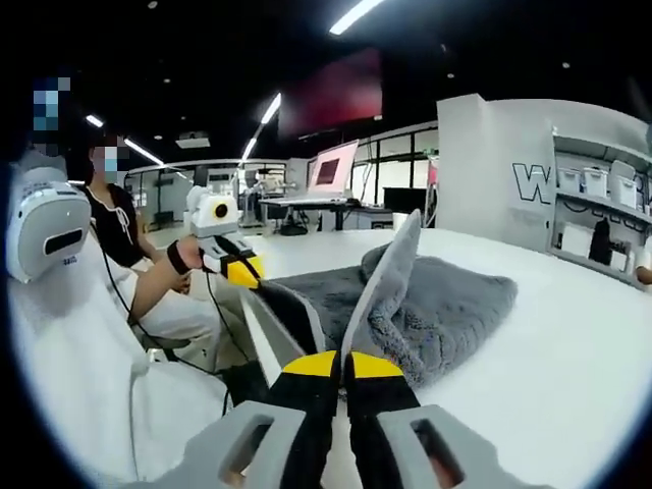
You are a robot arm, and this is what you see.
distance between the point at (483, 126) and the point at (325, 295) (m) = 2.94
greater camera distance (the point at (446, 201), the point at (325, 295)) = point at (446, 201)
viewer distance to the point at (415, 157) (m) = 3.64
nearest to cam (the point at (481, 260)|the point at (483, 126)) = point at (481, 260)
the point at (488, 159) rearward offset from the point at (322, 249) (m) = 1.41
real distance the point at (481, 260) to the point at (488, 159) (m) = 2.35
